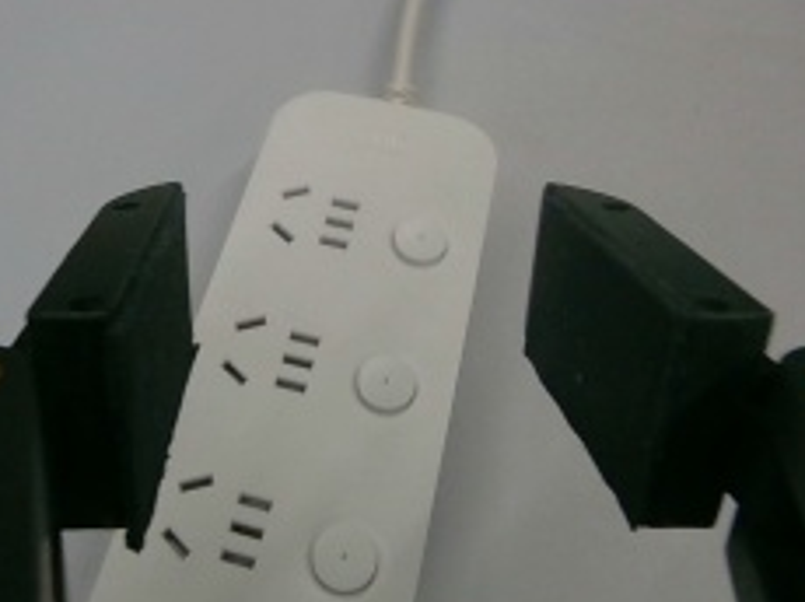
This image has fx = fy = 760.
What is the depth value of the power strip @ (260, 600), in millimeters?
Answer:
It's 167 millimeters away.
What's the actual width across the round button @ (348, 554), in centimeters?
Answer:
Roughly 1.4 centimeters.
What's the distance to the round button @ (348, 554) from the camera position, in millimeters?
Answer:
Roughly 170 millimeters from the viewpoint.
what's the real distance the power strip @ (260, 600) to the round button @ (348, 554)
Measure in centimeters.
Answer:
Best guess: 2.2 centimeters.
